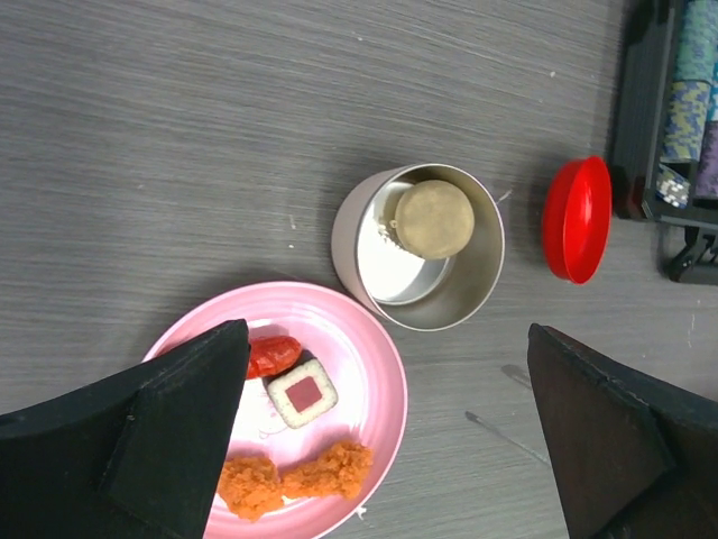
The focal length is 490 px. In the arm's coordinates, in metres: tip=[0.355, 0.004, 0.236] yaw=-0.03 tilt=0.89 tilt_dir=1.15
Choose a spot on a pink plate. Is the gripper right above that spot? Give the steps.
Pink plate: at (297, 309)
Going straight down, the gripper lands at: (260, 276)
Gap right in the picture ≈ 0.023 m
Gap up in the picture ≈ -0.023 m
Picture right, in the arm's axes = (cos(yaw), sin(yaw)) = (cos(-0.03), sin(-0.03)) = (1.000, -0.030)
Picture up, in the arm's axes = (-sin(yaw), cos(yaw)) = (0.030, 1.000)
Move = gap right · picture right + gap up · picture up = 0.023 · (1.000, -0.030) + (-0.023) · (0.030, 1.000) = (0.022, -0.024) m
Target = tip + move = (0.355, 0.004) + (0.022, -0.024) = (0.377, -0.020) m
Length of the move = √(0.022² + (-0.024)²) = 0.033 m
Lined up (within 0.02 m)? 0.033 ≥ 0.02, so no
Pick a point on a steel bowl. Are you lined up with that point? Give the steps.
Steel bowl: at (425, 294)
Going straight down, the gripper lands at: (260, 276)
Gap right in the picture ≈ 0.131 m
Gap up in the picture ≈ -0.019 m
Picture right, in the arm's axes = (cos(yaw), sin(yaw)) = (cos(-0.03), sin(-0.03)) = (1.000, -0.030)
Picture up, in the arm's axes = (-sin(yaw), cos(yaw)) = (0.030, 1.000)
Move = gap right · picture right + gap up · picture up = 0.131 · (1.000, -0.030) + (-0.019) · (0.030, 1.000) = (0.130, -0.023) m
Target = tip + move = (0.355, 0.004) + (0.130, -0.023) = (0.485, -0.019) m
Length of the move = √(0.130² + (-0.023)²) = 0.132 m
Lined up (within 0.02 m)? 0.132 ≥ 0.02, so no
